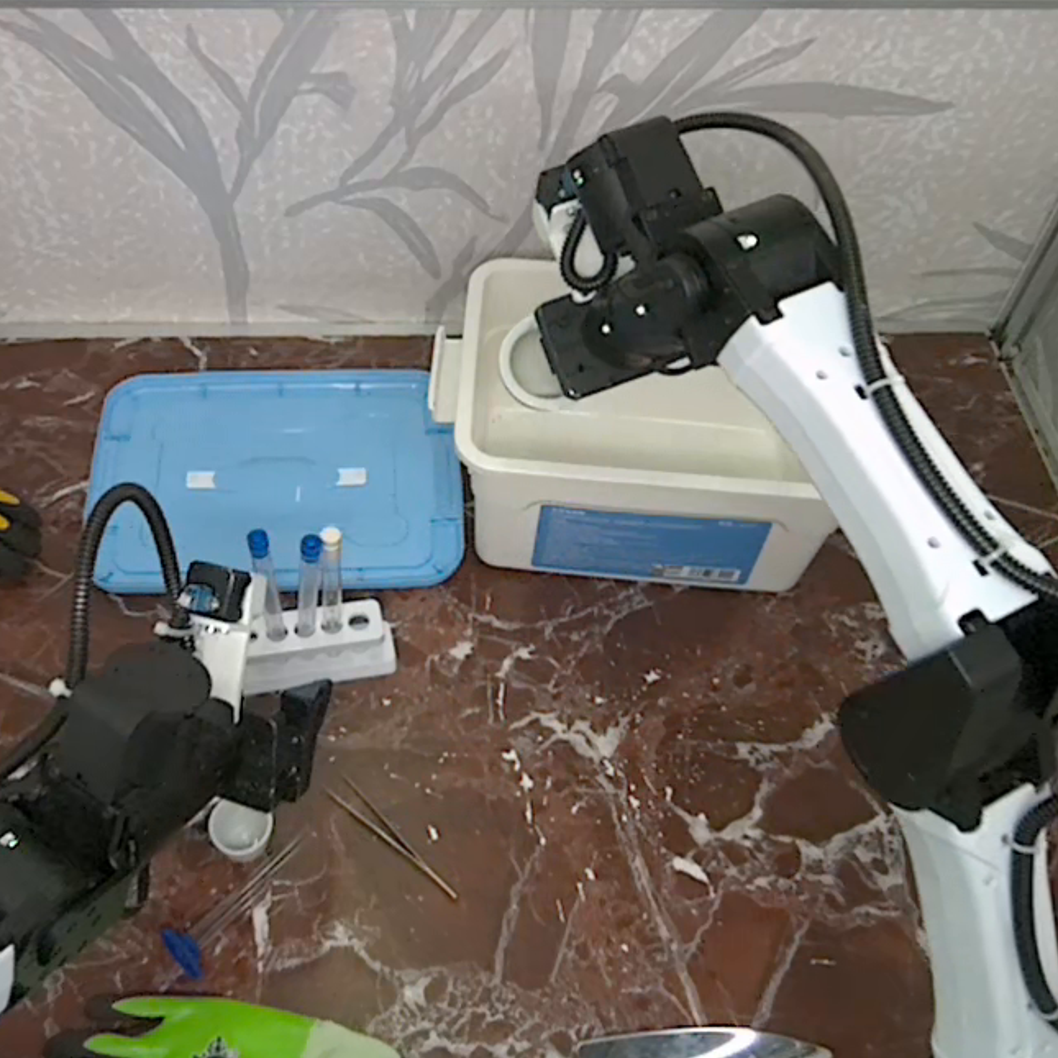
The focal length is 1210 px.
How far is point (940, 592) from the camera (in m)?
0.548
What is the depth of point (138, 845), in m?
0.634
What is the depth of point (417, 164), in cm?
114.9
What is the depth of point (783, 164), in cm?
115.1
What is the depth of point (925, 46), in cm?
105.6
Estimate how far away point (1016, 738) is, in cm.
59.0
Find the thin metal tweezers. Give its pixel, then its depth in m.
(381, 825), 0.903 m
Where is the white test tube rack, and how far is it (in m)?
(323, 642), 0.972 m
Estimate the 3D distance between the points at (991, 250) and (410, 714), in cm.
76.5
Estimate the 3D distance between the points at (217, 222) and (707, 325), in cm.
67.8
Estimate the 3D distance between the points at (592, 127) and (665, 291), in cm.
53.3
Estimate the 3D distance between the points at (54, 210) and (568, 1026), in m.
0.844
